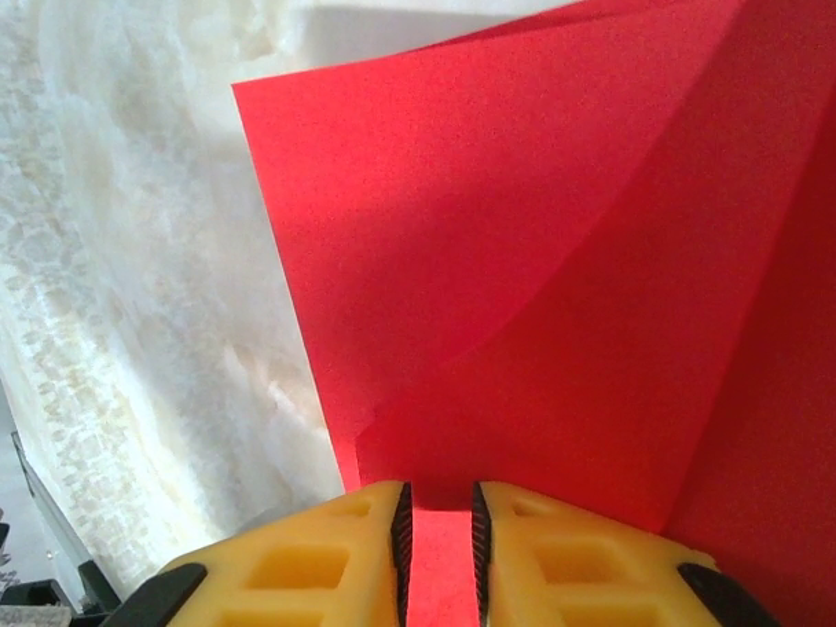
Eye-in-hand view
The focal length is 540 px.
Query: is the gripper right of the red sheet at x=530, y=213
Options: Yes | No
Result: No
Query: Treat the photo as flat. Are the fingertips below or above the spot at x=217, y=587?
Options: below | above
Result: above
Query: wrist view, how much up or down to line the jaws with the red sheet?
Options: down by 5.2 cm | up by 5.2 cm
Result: up by 5.2 cm
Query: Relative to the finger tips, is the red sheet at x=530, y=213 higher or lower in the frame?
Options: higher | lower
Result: higher
